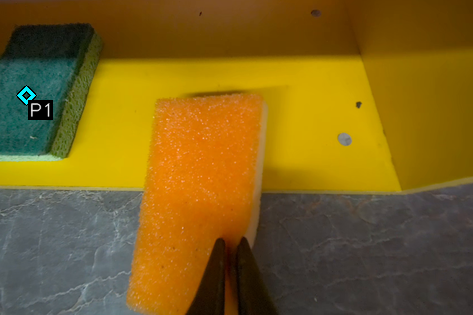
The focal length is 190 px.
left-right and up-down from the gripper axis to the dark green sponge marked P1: 14.8 centimeters left / 5.4 centimeters up
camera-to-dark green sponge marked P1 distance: 14.0 centimeters
